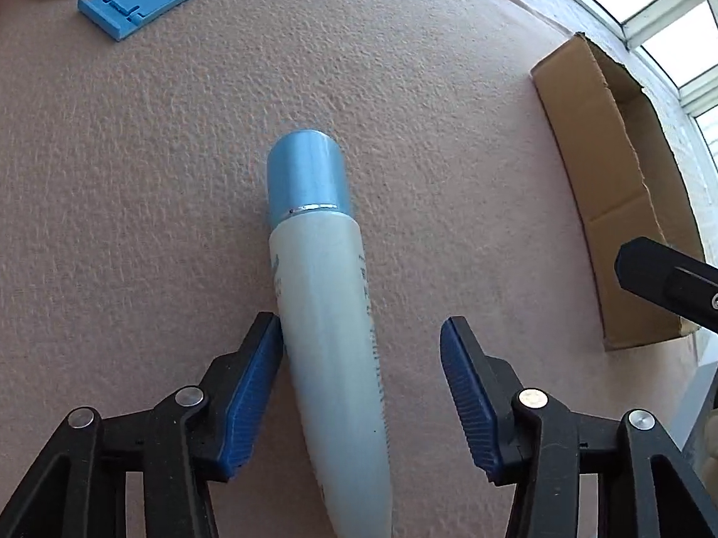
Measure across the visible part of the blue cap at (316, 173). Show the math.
Actual span ≈ 2.6 cm
Edges: (267, 182), (345, 169)
Apparent span = √((345 − 267)² + (182 − 169)²) = 79 px
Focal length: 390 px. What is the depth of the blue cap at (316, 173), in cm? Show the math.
Depth = focal length × actual span / apparent span = 390 × 2.6 / 79 = 12.8 cm
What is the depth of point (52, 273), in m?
0.10
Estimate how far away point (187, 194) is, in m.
0.14
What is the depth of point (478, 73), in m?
0.27
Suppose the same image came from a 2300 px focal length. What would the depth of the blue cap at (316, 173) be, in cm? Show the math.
Depth = focal length × actual span / apparent span = 2300 × 2.6 / 79 = 75.7 cm
